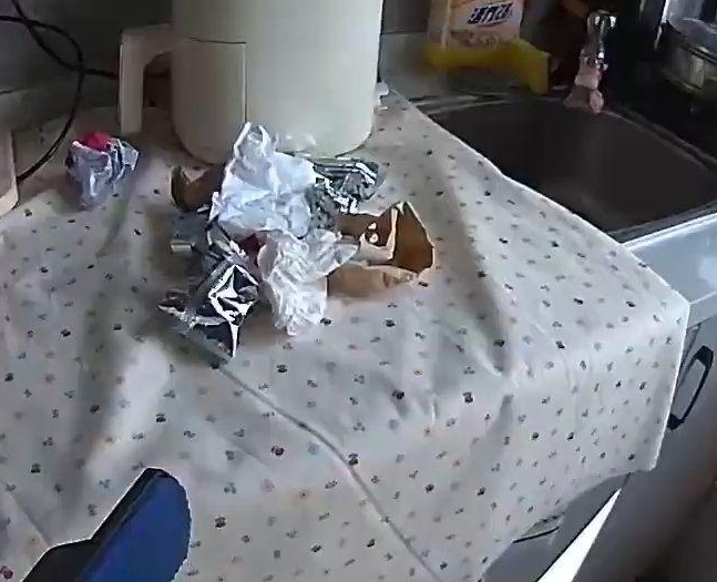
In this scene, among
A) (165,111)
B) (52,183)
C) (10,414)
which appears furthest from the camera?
(165,111)

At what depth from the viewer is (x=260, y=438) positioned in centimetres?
40.0

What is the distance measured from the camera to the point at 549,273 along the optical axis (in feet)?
1.767

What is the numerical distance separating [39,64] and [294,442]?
1.913 ft

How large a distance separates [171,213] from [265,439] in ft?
0.900

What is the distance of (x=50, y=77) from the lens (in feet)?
2.389

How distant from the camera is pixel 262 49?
584mm

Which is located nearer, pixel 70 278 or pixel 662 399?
pixel 70 278

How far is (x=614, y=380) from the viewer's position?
0.502 metres

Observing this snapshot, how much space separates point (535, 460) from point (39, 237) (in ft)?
1.486

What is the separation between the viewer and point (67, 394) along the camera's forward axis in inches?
16.47

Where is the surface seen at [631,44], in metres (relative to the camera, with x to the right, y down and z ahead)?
(0.369, -0.343, 0.846)

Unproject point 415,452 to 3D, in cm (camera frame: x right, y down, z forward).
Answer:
(3.4, 10.2, 42.2)

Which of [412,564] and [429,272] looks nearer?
[412,564]

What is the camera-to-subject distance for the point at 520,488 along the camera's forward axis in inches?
19.52

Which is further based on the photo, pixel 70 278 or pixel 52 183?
pixel 52 183

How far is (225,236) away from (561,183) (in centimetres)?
58.7

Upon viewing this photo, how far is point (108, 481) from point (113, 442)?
29 millimetres

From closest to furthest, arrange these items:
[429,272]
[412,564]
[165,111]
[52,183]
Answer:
[412,564]
[429,272]
[52,183]
[165,111]

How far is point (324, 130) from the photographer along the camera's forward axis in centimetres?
65.9

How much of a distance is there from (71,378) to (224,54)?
0.317 meters

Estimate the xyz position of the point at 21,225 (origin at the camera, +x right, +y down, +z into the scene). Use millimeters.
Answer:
(-306, -57, 561)

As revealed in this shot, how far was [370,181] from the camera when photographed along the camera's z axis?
62.2 cm
